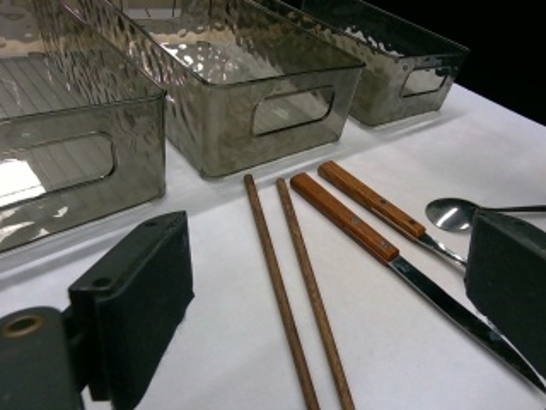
camera depth of the chopsticks @ 280,282:
216 mm
the spot at 389,159 z distance from camera:
349 mm
the spot at 441,347 depth from viewpoint:
201 mm
closest to lens, the spot at 311,151 or the spot at 284,388:
The spot at 284,388
